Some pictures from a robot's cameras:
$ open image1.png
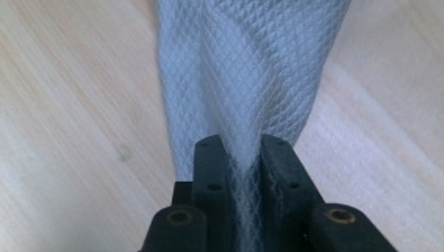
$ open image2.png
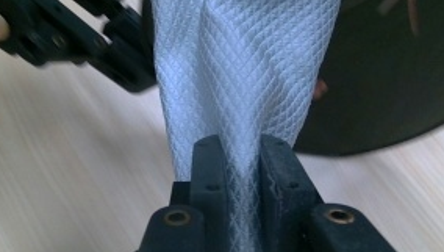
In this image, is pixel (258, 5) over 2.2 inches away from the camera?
yep

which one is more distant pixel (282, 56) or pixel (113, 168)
pixel (113, 168)

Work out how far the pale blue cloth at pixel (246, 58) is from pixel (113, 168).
7.5 inches

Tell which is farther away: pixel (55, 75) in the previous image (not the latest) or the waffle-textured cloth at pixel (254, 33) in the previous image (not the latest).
pixel (55, 75) in the previous image (not the latest)

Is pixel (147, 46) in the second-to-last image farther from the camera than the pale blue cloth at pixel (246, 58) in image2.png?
yep

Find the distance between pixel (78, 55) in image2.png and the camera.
6.5 inches

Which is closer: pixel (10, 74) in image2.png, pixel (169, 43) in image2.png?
pixel (169, 43) in image2.png

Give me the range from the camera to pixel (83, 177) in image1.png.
4.9 inches

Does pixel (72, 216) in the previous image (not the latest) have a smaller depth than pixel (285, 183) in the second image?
nope

